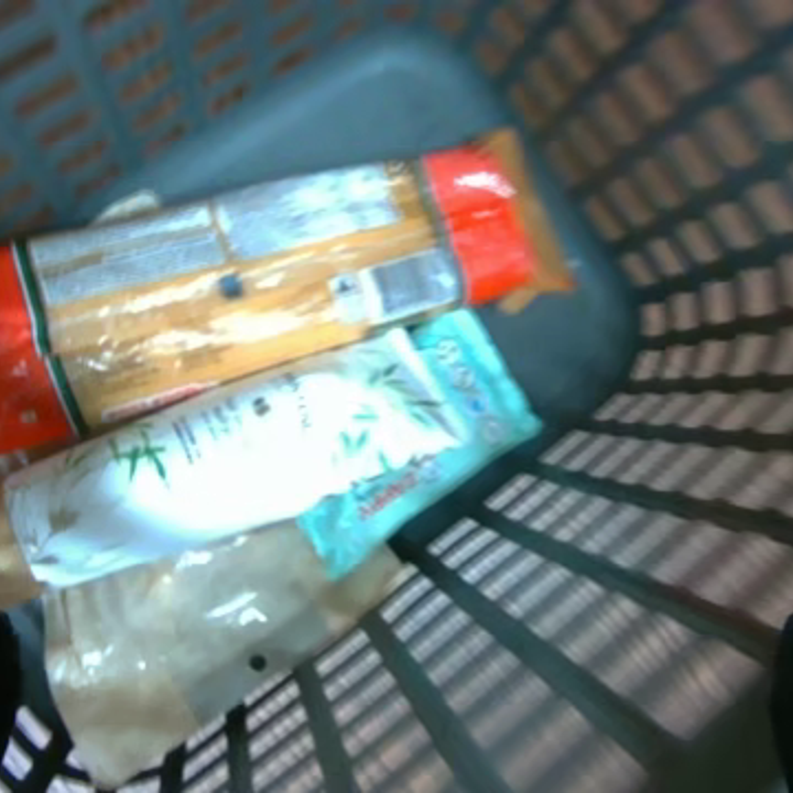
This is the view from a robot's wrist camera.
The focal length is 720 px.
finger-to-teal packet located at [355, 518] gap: 244 mm
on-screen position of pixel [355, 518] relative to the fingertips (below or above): above
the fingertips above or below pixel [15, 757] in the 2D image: above
